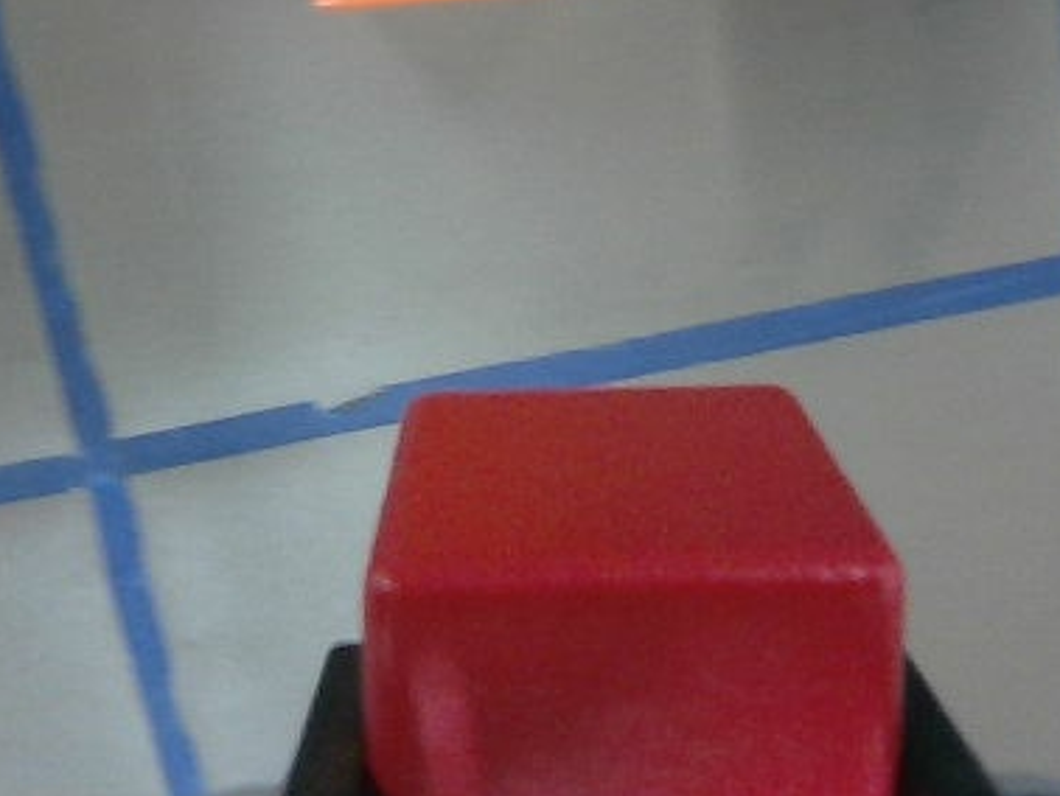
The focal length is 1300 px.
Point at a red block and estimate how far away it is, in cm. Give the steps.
Pixel: (632, 640)
Edges: (365, 650), (901, 650)
Size in pixels = 901 − 365 = 536 px
Real size ≈ 4.9 cm
Distance = focal length × real size / size in pixels = 1300 × 4.9 / 536 = 11.9 cm
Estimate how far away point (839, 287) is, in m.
0.305
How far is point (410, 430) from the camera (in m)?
0.150
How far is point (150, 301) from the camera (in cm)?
30.5
